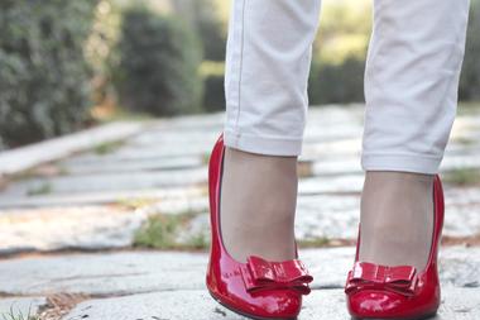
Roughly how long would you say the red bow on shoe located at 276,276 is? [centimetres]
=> Approximately 6.7cm
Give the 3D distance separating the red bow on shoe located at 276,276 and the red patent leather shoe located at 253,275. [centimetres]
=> Approximately 2.2cm
